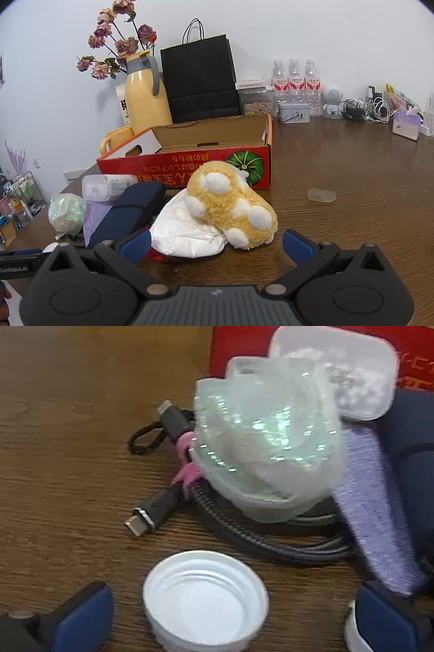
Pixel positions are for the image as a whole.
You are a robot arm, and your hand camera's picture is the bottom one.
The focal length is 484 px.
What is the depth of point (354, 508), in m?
0.20
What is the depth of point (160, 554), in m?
0.19
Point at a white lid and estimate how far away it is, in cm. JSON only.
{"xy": [205, 606], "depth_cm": 16.1}
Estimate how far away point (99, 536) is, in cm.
19.7
